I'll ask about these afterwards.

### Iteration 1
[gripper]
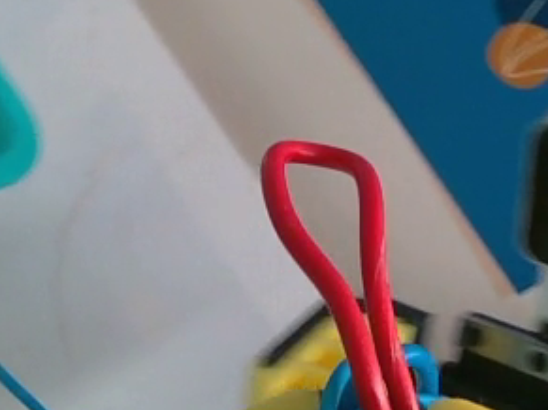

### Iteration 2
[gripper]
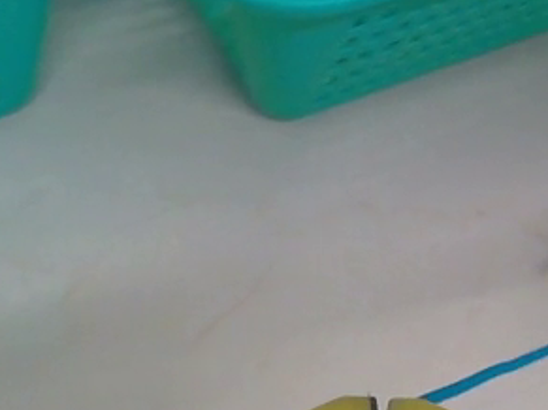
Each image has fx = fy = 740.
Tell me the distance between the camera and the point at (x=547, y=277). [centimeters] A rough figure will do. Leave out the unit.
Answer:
26
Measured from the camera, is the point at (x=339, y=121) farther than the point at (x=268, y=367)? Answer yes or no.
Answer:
Yes
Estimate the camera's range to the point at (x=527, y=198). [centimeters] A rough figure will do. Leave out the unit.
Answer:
28
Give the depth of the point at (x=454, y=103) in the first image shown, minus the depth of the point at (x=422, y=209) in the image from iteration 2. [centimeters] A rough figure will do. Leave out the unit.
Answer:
41
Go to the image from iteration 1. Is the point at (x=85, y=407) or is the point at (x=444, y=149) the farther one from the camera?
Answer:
point at (x=444, y=149)
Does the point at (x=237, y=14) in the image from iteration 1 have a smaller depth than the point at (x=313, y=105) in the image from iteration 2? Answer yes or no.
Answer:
No
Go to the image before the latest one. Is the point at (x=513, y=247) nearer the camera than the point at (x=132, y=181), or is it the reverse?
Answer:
point at (x=132, y=181)
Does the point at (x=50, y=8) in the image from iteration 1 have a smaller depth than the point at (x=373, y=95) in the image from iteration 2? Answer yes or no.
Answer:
No
